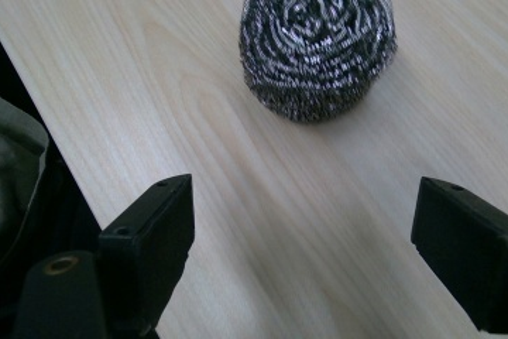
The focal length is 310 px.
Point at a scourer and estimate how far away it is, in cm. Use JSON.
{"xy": [316, 52], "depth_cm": 10.4}
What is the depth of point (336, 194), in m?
0.13
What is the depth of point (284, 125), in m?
0.14
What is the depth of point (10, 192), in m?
0.23
